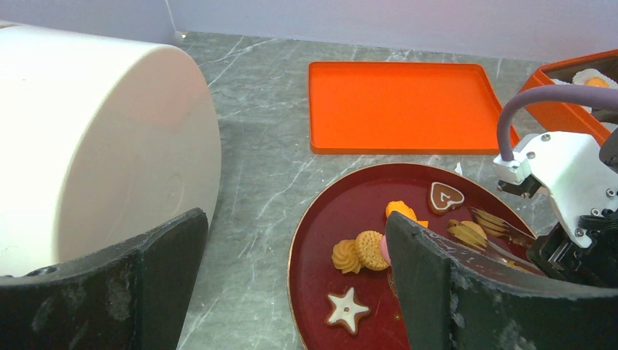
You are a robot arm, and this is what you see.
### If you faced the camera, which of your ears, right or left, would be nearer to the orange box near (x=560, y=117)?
Left.

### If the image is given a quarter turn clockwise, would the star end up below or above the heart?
Above.

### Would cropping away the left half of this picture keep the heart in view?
Yes.

